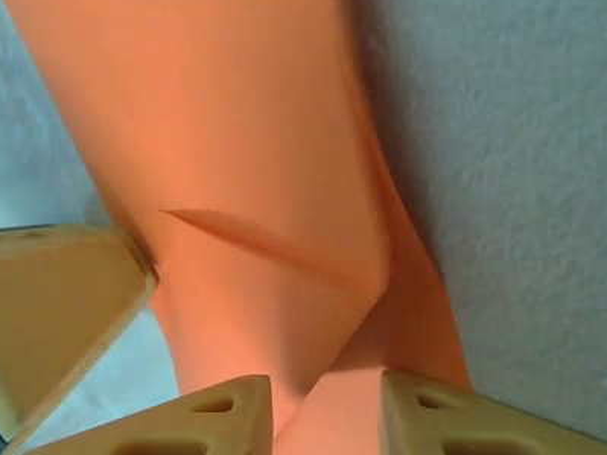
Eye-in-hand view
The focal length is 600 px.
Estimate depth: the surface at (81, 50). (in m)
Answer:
0.113 m
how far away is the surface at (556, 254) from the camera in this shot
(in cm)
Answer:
6.0 cm
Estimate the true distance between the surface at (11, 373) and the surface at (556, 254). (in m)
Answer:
0.099 m
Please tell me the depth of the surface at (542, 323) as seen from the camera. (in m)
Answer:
0.066 m
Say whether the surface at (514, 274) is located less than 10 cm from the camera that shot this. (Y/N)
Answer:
Y
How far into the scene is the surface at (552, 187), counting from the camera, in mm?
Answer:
57 mm
